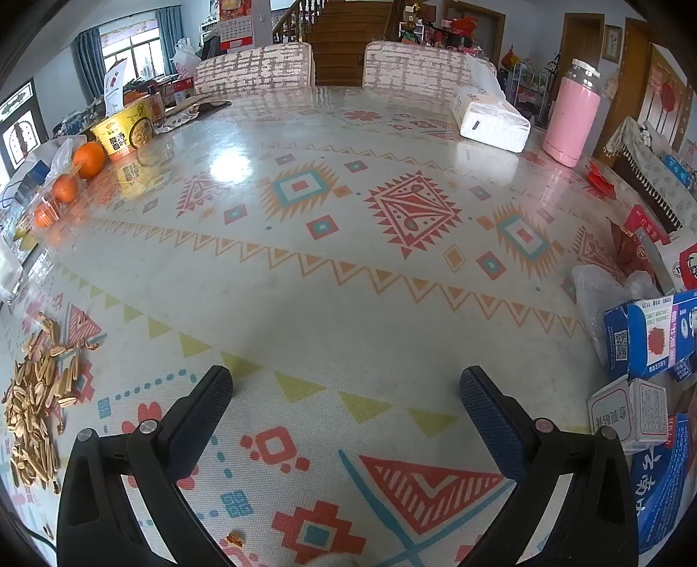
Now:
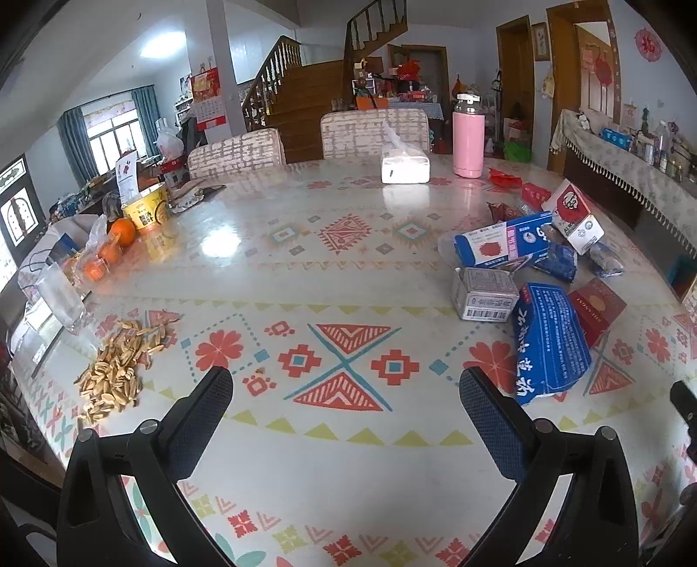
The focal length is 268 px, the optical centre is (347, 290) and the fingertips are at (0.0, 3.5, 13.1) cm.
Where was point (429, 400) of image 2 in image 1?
out of view
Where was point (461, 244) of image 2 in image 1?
[633, 321]
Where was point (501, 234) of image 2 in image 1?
[667, 315]
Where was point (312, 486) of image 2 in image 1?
out of view
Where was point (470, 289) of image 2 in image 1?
[640, 436]
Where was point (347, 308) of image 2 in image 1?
[429, 420]
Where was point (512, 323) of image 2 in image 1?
[638, 460]
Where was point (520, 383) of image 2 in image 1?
out of view
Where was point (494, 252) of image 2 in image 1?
[659, 348]
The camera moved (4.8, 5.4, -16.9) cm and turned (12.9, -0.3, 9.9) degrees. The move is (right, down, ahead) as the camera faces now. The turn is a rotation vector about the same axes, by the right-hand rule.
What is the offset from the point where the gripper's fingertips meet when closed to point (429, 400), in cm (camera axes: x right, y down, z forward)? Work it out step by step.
In image 1: out of view, so can't triangulate
Depth ~ 17.7 cm
Right of the camera ~ 6.0 cm
Down from the camera ~ 8.0 cm
From the fingertips = (right, down, depth) - fingertips = (6.0, 8.0, 17.7) - (0.0, 3.5, 13.1) = (6.0, 4.5, 4.6) cm
Between the fingers? no
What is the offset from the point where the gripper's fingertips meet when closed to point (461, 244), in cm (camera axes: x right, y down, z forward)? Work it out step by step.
In image 1: (633, 321)
Lens distortion: too large to triangulate
Depth ~ 24.7 cm
Right of the camera ~ 11.3 cm
Down from the camera ~ -4.6 cm
From the fingertips = (right, down, depth) - fingertips = (11.3, -4.6, 24.7) - (0.0, 3.5, 13.1) = (11.3, -8.1, 11.6) cm
Between the fingers? no
